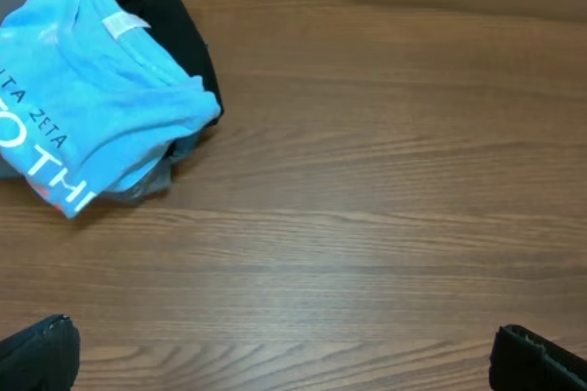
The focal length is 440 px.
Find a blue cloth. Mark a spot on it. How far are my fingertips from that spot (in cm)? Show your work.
Where the fingertips would meet: pixel (283, 339), depth ≈ 9.5 cm
Blue cloth: pixel (73, 90), depth ≈ 44.2 cm
Ahead = object depth - fingertip depth = 44.2 - 9.5 = 34.7 cm
Right of the fingertips ≈ -21.8 cm
Down from the fingertips ≈ -13.0 cm
Straight-line distance = √(ahead² + right² + down²) = √(34.7² + (-21.8)² + (-13.0)²) = 43.0 cm
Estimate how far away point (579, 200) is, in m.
0.638
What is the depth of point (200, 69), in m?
0.514
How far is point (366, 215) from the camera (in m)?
0.580
